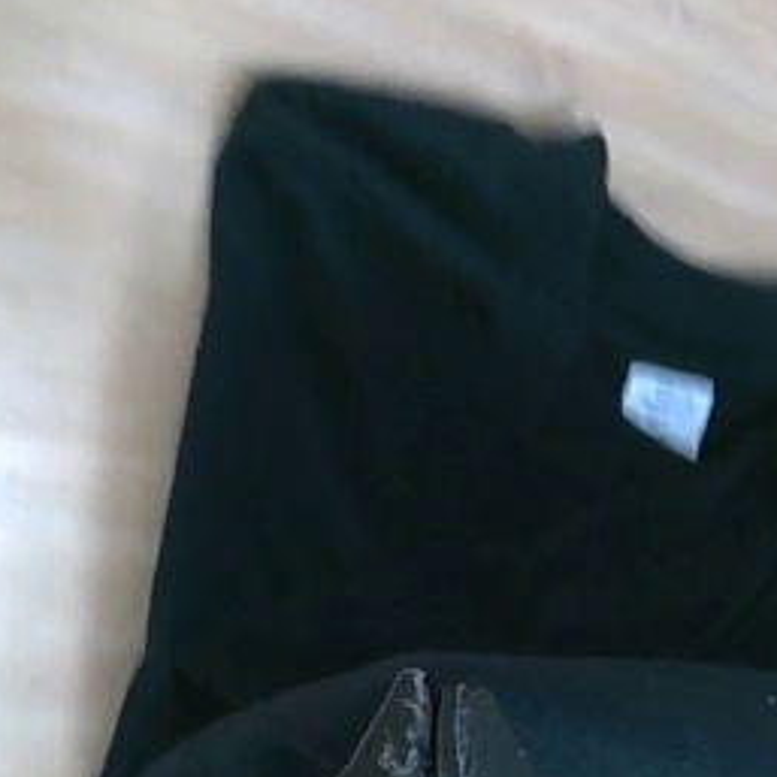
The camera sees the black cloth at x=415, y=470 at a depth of 12 inches.
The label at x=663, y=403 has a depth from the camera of 13 inches.
